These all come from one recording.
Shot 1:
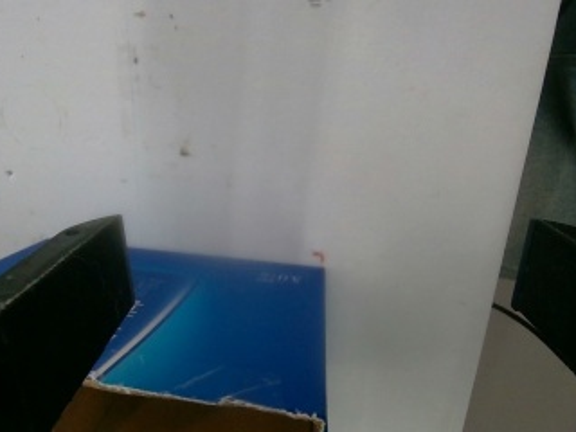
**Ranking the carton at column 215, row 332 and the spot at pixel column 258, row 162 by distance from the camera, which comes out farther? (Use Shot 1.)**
the spot at pixel column 258, row 162

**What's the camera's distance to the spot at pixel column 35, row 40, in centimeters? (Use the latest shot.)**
28.7 centimetres

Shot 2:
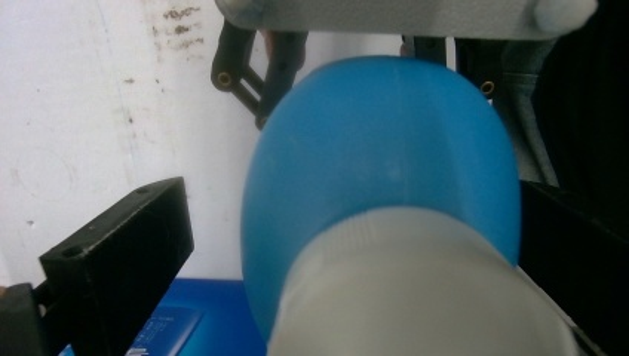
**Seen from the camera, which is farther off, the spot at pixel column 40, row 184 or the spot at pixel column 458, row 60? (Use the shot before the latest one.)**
the spot at pixel column 40, row 184

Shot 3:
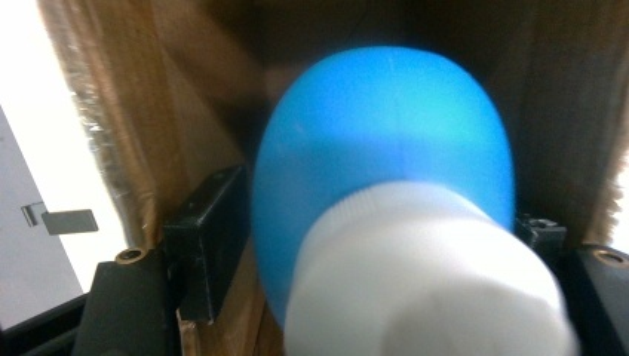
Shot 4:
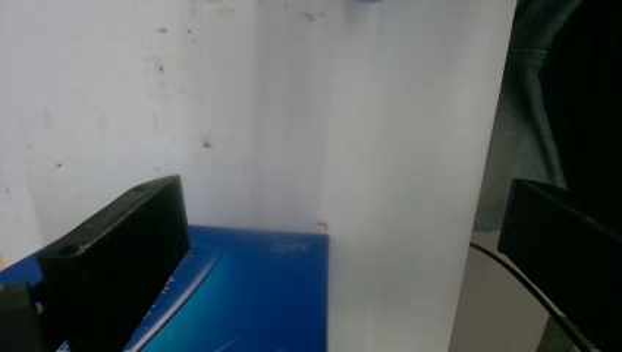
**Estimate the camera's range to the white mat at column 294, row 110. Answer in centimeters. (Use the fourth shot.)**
27.8 centimetres

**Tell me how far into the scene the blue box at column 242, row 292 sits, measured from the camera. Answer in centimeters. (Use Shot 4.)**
22.5 centimetres

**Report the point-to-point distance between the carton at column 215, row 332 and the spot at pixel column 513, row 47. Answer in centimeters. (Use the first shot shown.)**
26.6 centimetres

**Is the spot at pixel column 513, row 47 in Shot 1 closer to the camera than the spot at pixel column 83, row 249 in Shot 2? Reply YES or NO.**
NO

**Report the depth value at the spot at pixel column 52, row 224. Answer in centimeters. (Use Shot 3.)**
27.6 centimetres

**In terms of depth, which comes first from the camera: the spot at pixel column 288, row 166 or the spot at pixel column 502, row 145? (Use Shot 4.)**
the spot at pixel column 288, row 166

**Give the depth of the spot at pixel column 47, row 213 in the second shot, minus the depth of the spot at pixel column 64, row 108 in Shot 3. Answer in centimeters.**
5.3 centimetres

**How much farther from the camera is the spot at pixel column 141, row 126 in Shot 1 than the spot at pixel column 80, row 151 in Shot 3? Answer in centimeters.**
4.7 centimetres

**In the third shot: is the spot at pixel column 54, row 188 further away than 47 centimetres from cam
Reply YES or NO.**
NO

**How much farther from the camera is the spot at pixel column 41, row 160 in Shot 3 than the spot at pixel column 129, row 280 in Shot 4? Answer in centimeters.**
18.6 centimetres

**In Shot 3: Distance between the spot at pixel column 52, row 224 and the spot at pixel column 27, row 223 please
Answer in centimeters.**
5.0 centimetres

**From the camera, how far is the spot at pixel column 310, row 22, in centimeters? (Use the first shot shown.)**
26.8 centimetres

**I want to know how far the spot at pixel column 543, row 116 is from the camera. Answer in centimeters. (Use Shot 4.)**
34.7 centimetres

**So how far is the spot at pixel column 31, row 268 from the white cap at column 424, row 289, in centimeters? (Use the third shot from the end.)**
40.0 centimetres

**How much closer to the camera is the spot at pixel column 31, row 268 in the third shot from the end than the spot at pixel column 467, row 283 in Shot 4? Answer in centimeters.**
70.1 centimetres

